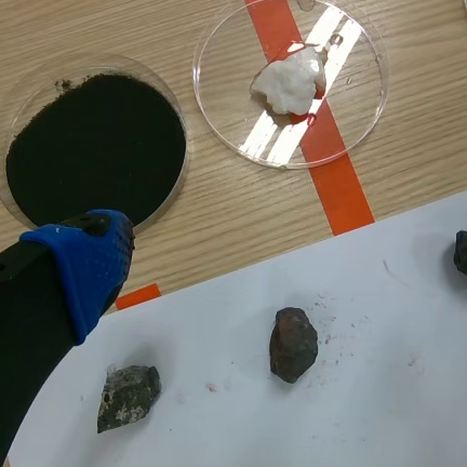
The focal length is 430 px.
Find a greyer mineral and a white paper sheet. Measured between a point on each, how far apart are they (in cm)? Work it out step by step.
Greyer mineral: pixel (129, 396), depth ~ 15.9 cm
White paper sheet: pixel (394, 415), depth ~ 17.9 cm
Offset in the image plane ~ 10.7 cm
Depth offset = 17.9 - 15.9 = 2.0 cm
Total distance = sqrt(offset in the image plane**2 + depth offset**2) = sqrt(10.7**2 + 2.0**2) = 10.9 cm
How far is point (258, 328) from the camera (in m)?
0.184
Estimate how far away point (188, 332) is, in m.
0.183
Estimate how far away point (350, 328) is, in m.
0.185
